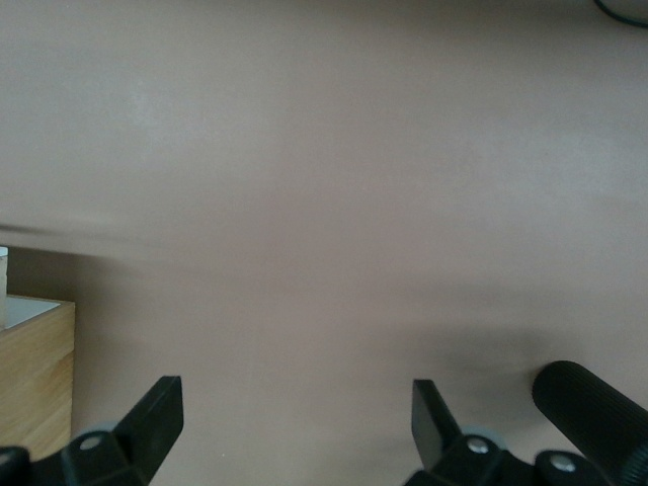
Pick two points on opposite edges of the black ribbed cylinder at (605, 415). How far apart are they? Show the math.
Real span ≈ 8.7 cm
Opposite edges: (576, 446), (624, 396)
Apparent span = √((624 − 576)² + (446 − 396)²) = 69 px
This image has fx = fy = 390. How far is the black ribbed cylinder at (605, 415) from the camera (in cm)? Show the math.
Distance = focal length × real span ÷ apparent span = 390 × 8.7 ÷ 69 = 49.2 cm
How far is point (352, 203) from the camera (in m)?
0.554
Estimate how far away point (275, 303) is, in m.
0.574
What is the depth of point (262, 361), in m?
0.588
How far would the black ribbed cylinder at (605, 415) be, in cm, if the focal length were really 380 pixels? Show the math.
Distance = focal length × real span ÷ apparent span = 380 × 8.7 ÷ 69 = 47.9 cm
